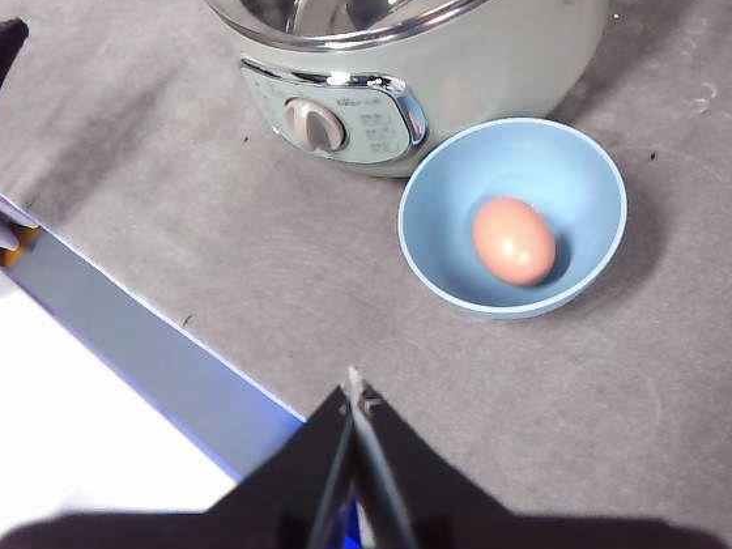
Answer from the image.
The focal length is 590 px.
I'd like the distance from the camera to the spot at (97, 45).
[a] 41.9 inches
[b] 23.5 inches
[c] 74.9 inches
[b] 23.5 inches
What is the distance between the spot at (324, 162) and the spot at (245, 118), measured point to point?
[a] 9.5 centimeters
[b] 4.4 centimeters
[a] 9.5 centimeters
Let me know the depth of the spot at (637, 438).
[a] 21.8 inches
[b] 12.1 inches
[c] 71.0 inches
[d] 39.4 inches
[b] 12.1 inches
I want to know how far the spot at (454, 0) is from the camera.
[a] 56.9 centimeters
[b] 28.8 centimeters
[b] 28.8 centimeters
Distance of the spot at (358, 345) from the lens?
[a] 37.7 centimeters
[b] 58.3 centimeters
[a] 37.7 centimeters
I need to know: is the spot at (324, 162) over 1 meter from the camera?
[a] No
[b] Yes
[a] No
